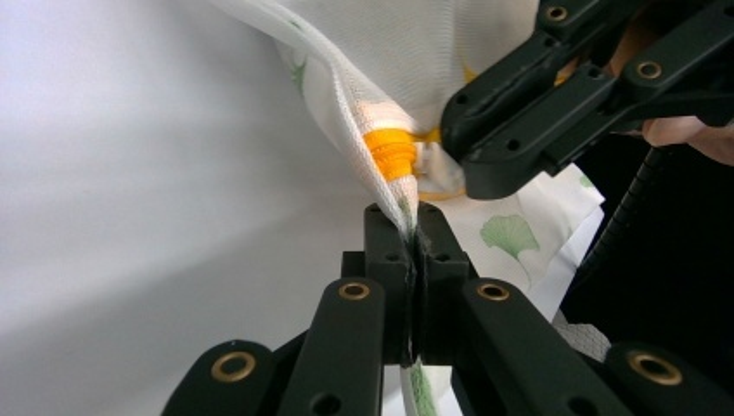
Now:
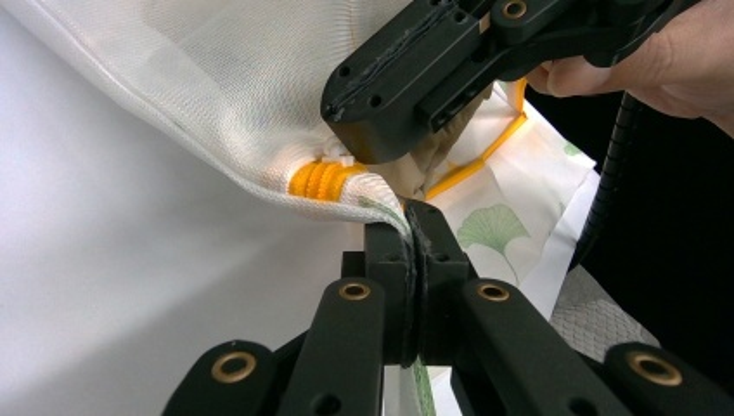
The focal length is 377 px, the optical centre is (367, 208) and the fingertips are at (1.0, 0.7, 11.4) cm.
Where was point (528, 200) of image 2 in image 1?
[542, 217]
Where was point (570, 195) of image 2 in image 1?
[578, 222]
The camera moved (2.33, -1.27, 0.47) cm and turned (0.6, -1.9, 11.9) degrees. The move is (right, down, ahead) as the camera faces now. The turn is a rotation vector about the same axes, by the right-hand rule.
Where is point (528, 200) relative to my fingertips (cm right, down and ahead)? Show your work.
Same point in image 1: (542, 217)
Lens distortion: small
Corrected for the turn = (542, 217) rotated by (-0.6, 1.9, -11.9) degrees = (556, 183)
Shift in x = 556 - 528 = 28 px
Pixels from centre = 556 - 367 = 189 px
Depth = (focal length × move right - pixels from centre × move ahead) / shift = (377 × 2.33 - 189 × 0.47) / 28 = (878.41 - 88.83) / 28 = 789.58 / 28 = 28.2 cm
Right of the camera ≈ 12.2 cm
Down from the camera ≈ -0.6 cm
Offset = (right, down, depth) - fingertips = (12.2, -0.6, 28.2) - (1.0, 0.7, 11.4) = (11.2, -1.3, 16.8) cm
Is that point where the fingertips would close? no
